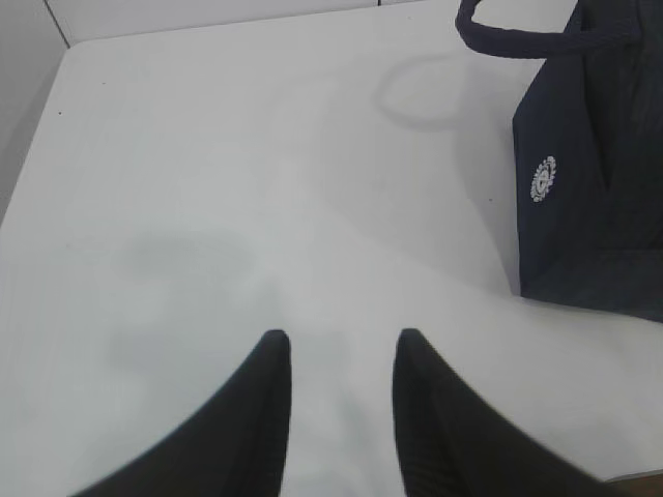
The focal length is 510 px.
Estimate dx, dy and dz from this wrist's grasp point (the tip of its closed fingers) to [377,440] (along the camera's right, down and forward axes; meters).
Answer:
(0.027, 0.103, 0.219)

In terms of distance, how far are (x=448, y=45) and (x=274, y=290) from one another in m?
0.374

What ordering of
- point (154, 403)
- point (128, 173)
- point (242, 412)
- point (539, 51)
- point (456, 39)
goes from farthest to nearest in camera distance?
point (456, 39), point (128, 173), point (154, 403), point (539, 51), point (242, 412)

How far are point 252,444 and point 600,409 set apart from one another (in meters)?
0.342

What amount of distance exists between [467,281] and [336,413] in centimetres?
14.7

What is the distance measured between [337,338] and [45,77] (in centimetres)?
51.3

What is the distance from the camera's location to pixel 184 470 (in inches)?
2.60

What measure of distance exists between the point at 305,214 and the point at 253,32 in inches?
12.01

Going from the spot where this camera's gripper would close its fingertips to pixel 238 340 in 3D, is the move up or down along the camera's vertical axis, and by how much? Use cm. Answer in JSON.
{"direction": "down", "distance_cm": 4.7}

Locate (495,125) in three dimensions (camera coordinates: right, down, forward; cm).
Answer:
(16.4, -10.6, 51.2)

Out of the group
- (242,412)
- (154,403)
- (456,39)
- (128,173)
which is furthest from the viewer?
(456,39)

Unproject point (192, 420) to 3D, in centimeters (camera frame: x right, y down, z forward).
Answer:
(-2.2, 3.0, 8.0)

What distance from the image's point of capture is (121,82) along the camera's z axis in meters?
0.591

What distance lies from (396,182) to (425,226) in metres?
0.056

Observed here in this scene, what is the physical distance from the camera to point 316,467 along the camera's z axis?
330mm

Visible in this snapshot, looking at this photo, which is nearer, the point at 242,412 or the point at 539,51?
the point at 242,412

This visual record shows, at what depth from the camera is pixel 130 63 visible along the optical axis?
2.009 feet

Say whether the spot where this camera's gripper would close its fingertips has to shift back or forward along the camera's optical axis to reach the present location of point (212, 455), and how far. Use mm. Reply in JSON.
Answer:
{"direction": "back", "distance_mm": 50}

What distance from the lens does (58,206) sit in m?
0.480

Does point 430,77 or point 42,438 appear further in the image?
point 430,77

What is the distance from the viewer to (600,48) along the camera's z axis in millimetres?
278

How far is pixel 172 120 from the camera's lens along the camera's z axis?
1.791ft

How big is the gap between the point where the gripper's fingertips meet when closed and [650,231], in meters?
0.230

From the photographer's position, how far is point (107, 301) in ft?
1.359

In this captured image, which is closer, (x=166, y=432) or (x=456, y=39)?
(x=166, y=432)

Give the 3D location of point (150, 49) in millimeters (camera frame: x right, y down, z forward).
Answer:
(-222, -223, 628)

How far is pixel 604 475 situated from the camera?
1.047 ft
